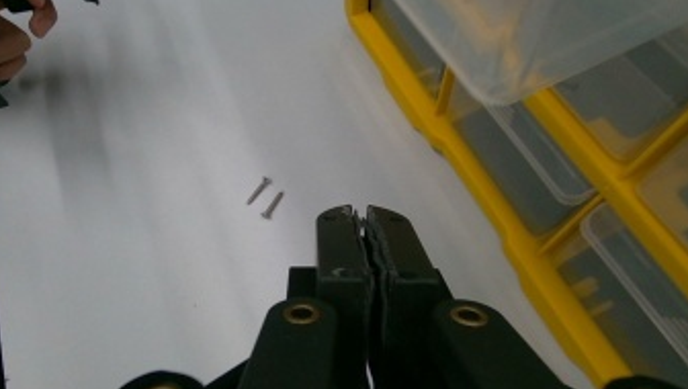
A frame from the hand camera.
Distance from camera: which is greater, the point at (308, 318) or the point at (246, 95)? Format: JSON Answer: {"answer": "point at (246, 95)"}
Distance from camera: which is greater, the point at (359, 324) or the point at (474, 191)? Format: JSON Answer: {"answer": "point at (474, 191)"}
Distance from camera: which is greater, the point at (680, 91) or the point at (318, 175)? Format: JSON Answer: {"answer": "point at (318, 175)"}
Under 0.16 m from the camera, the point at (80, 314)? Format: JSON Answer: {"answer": false}
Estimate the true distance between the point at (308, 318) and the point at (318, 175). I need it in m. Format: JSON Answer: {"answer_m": 0.273}
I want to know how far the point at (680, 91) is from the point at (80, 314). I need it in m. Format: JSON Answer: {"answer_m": 0.349}
